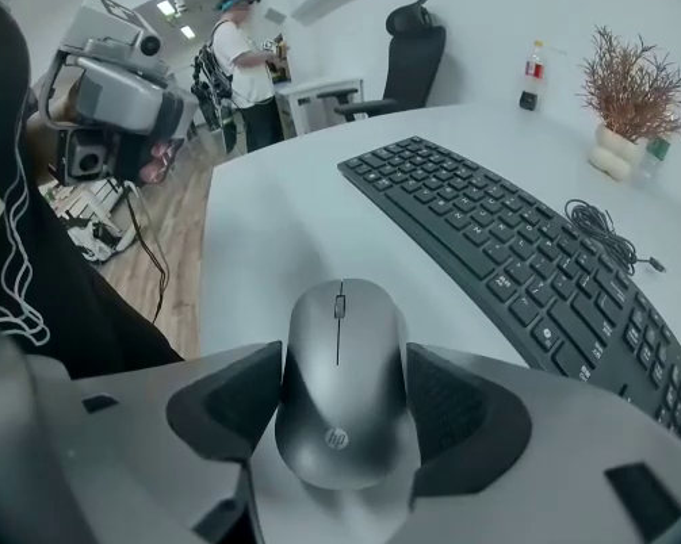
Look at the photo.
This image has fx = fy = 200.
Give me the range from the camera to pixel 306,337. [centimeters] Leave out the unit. 10.1
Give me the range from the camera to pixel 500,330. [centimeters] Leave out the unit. 10.6
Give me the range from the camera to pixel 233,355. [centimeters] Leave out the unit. 7.4
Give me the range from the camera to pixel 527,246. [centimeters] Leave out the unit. 11.5
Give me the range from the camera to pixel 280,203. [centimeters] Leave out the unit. 21.5
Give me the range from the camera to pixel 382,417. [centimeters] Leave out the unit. 7.9
